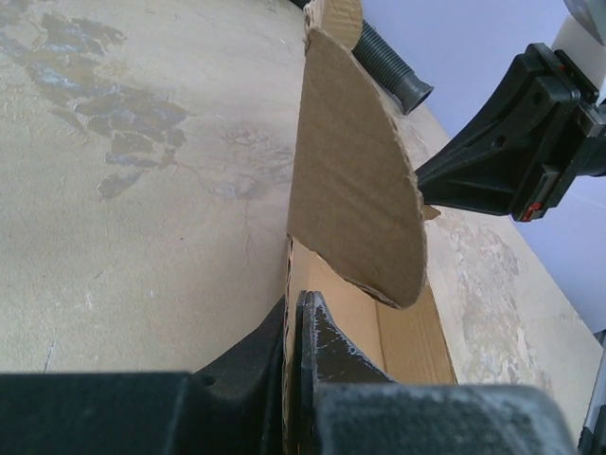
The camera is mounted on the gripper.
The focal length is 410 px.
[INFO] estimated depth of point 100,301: 0.218 m
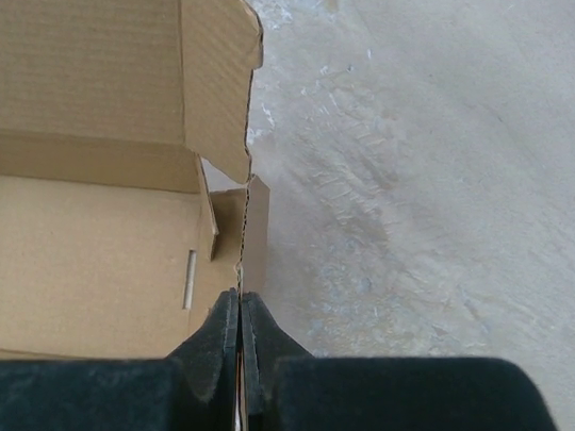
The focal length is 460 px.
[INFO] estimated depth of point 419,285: 0.230 m
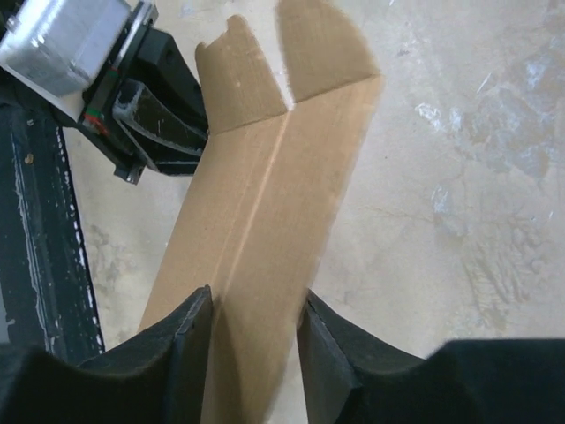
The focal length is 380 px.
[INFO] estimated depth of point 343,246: 0.351 m
